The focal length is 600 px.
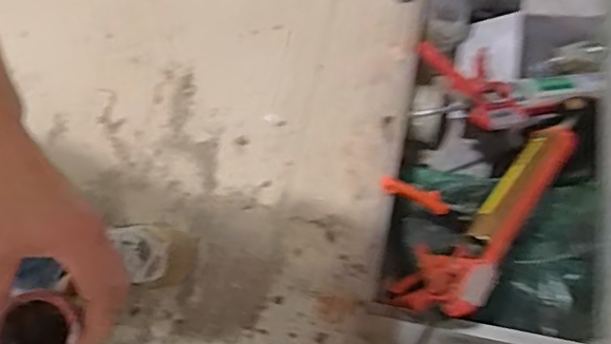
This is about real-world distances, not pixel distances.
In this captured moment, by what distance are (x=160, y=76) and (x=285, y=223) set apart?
0.388 metres

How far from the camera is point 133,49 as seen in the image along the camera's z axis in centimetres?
116.3

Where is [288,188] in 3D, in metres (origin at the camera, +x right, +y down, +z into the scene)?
(-0.029, 0.028, 1.008)

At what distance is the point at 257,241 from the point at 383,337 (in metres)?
0.251

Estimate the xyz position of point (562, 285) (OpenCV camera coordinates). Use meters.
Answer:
(0.352, 0.155, 0.815)

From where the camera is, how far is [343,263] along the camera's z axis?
0.941 m

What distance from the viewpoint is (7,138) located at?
0.378 m

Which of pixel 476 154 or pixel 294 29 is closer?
pixel 476 154

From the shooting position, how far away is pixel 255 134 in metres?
1.063

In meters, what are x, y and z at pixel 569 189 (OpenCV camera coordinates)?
(0.374, 0.025, 0.845)

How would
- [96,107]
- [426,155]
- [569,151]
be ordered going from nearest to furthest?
[569,151]
[426,155]
[96,107]

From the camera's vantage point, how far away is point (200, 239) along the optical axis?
97.2cm

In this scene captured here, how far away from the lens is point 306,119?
106.5 centimetres

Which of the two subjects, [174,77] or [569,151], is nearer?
[569,151]

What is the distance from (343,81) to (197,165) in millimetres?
303

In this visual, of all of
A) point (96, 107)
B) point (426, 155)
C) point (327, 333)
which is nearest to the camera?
point (327, 333)

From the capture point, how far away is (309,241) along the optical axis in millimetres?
966

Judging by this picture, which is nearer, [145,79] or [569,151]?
[569,151]

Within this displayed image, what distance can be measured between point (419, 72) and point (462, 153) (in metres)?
0.168

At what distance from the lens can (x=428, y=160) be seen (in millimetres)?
1003

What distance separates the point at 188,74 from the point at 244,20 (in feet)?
0.546

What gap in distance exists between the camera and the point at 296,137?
3.448ft

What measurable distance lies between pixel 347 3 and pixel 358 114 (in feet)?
0.851
